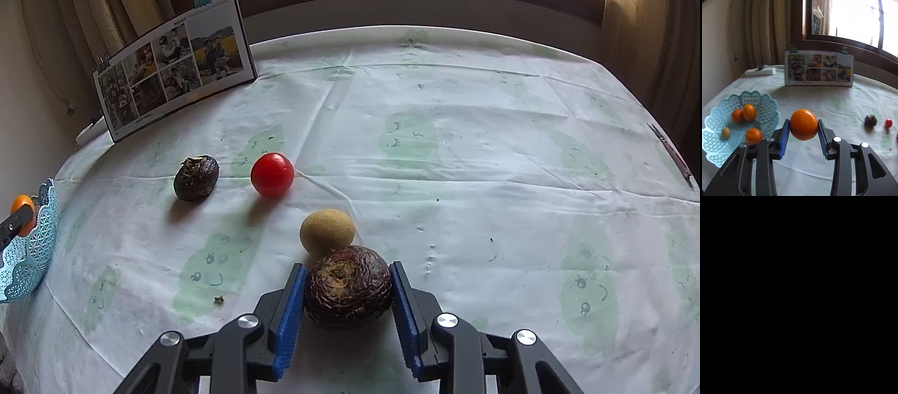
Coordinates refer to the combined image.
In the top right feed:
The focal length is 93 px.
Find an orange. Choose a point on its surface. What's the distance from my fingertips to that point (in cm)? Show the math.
Where the fingertips would meet: at (802, 122), depth ≈ 13.1 cm
Orange: at (803, 124), depth ≈ 10.2 cm
Ahead = object depth − fingertip depth = 10.2 − 13.1 = -2.9 cm
Right of the fingertips ≈ 0.1 cm
Down from the fingertips ≈ -0.5 cm
Straight-line distance = √(ahead² + right² + down²) = √((-2.9)² + 0.1² + (-0.5)²) = 2.9 cm
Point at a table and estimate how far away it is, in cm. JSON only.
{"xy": [834, 96], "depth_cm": 31.3}
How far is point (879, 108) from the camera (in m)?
0.259
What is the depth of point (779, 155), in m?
0.063
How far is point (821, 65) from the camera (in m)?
0.342
